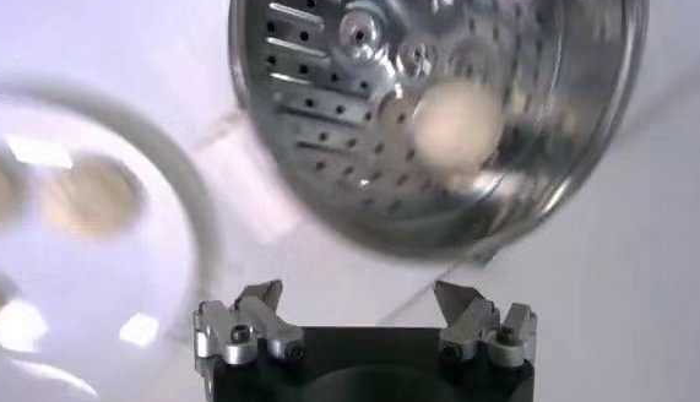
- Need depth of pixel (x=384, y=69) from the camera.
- 333 millimetres
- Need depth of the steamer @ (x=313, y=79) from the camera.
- 317 millimetres
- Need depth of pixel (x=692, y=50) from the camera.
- 520 millimetres
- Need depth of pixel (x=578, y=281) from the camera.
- 436 millimetres
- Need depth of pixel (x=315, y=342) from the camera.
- 158 millimetres
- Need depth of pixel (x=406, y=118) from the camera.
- 347 millimetres
